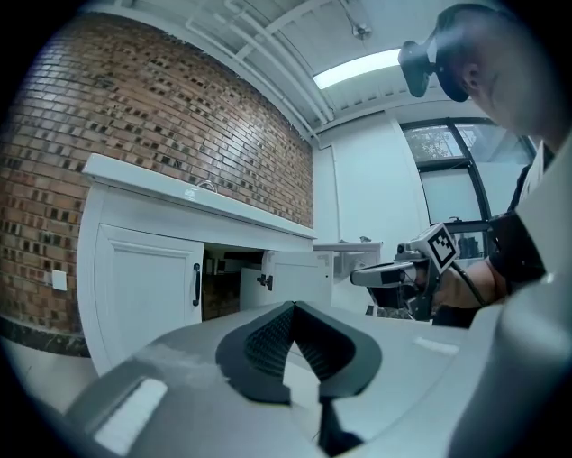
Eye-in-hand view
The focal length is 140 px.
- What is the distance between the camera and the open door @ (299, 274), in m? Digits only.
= 0.454
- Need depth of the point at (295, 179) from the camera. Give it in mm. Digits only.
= 1582
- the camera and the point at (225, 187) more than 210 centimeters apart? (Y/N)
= N
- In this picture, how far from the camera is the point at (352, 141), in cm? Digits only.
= 163.5
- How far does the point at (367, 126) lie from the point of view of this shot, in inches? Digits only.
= 59.9
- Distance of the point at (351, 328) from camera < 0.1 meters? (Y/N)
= Y
